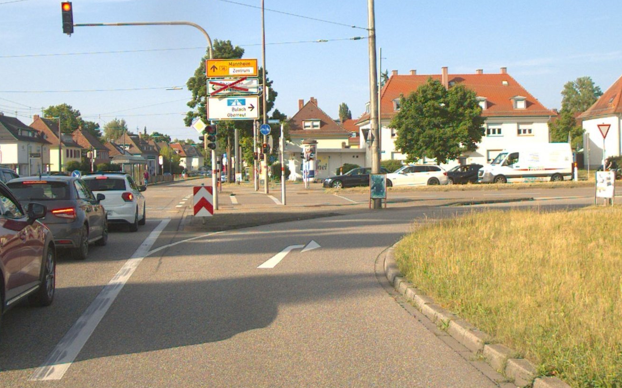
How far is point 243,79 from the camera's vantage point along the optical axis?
94.4 feet

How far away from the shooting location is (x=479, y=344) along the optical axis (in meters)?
6.64

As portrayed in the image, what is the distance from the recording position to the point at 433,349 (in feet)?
21.7

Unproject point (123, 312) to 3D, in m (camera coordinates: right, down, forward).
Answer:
(-2.07, 1.26, 8.48)

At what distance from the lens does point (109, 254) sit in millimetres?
14527

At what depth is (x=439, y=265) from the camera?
10.1m

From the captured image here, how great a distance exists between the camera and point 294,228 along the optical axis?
19893mm

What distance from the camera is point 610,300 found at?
7.19 meters

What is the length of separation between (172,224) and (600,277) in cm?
1482

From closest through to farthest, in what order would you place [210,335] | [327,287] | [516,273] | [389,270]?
[210,335], [516,273], [327,287], [389,270]

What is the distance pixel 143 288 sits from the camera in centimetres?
1030

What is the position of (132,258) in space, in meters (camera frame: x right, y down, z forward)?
(-3.21, 1.10, 13.71)

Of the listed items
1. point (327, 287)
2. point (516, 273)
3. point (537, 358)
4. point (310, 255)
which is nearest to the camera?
point (537, 358)

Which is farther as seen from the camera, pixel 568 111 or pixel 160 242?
pixel 568 111

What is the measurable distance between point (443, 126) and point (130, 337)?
6484 cm

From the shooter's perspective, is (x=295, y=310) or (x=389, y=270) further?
(x=389, y=270)

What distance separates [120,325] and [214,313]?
1.03 metres

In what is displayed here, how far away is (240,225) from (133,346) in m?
13.6

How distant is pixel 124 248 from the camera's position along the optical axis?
15525mm

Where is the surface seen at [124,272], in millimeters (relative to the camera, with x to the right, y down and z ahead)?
(-2857, 1146, 11746)

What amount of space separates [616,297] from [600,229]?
8.77 metres

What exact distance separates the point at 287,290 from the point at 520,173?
40.2m

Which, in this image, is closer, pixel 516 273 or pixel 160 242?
pixel 516 273
